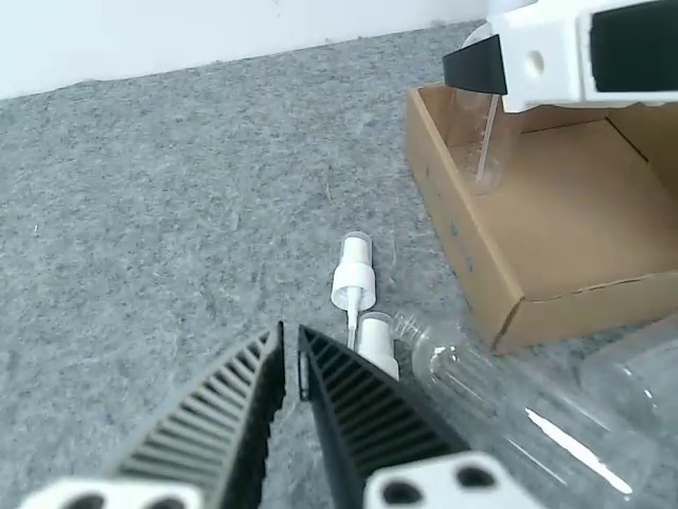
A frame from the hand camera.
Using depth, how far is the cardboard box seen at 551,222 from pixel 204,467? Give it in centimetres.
about 22.7 centimetres

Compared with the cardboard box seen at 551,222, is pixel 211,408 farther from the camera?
no

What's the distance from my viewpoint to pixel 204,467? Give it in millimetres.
about 81 millimetres

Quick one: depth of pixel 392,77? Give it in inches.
about 12.8 inches

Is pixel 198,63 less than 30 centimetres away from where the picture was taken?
no

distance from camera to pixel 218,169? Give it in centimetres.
about 28.5 centimetres

